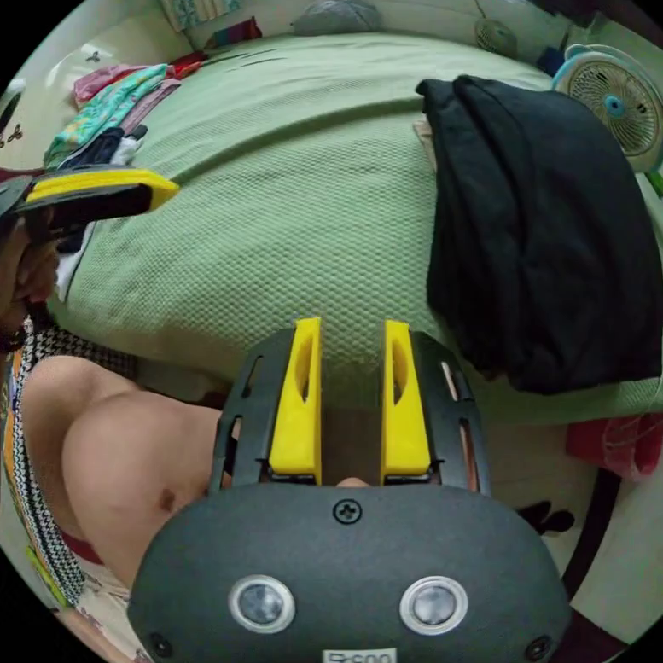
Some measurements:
How far off is pixel column 504, row 213 from whoever took this picture, in centimetres?
11.8
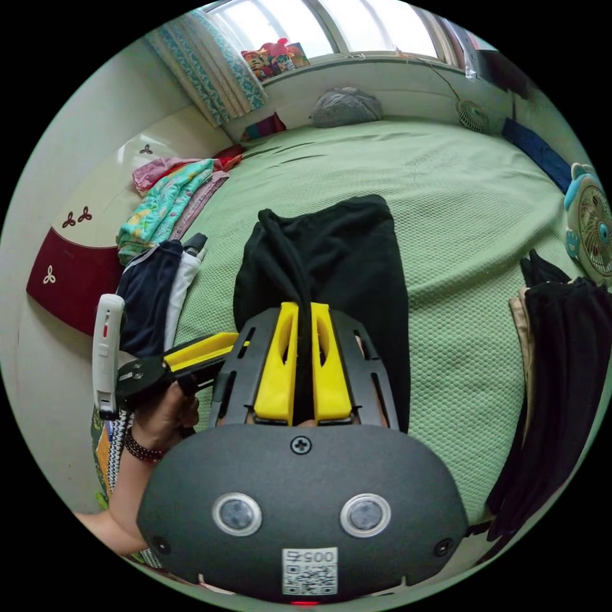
How far off is pixel column 350, row 174 from whoever took this picture, in centimetres?
36.1
